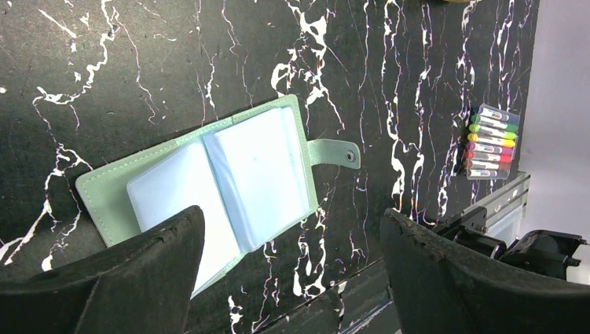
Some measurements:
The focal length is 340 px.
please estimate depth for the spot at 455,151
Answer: Roughly 45.4 centimeters.
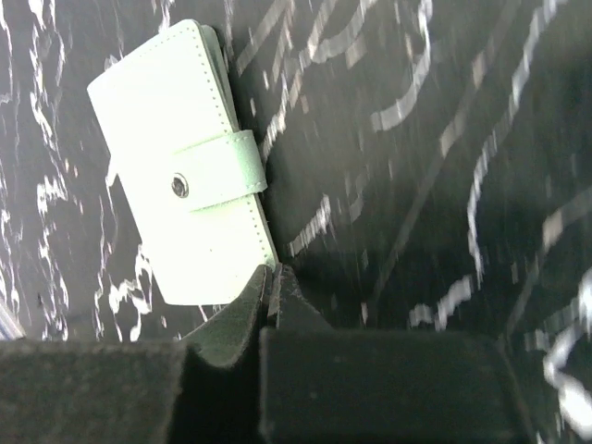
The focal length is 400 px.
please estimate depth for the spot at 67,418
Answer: Roughly 2.9 centimeters.
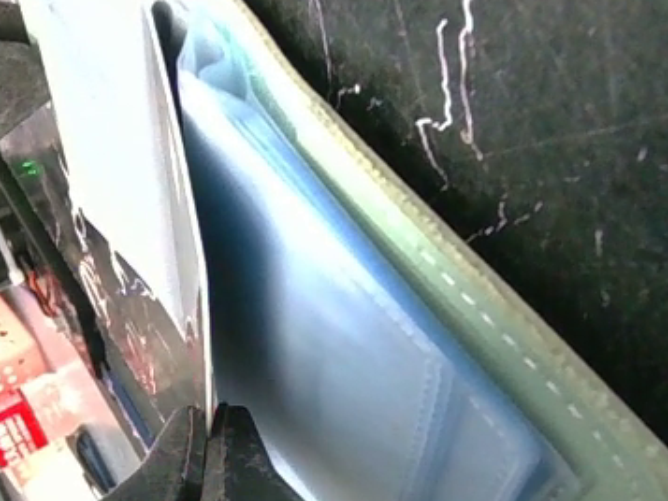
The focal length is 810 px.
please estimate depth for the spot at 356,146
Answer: Roughly 9.6 centimeters.
